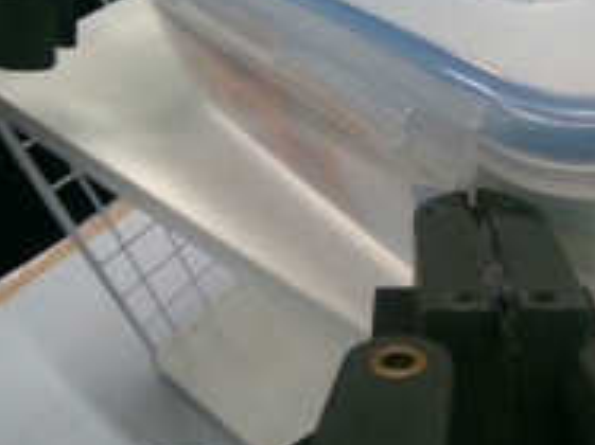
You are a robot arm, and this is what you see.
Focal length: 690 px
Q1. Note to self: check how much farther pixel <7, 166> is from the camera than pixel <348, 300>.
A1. 1.141 metres

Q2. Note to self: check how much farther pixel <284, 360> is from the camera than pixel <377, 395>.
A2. 0.326 metres

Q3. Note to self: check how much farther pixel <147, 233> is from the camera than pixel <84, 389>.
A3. 0.090 metres

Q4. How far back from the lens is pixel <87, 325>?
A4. 0.480 metres

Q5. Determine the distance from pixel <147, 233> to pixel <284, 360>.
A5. 0.186 metres

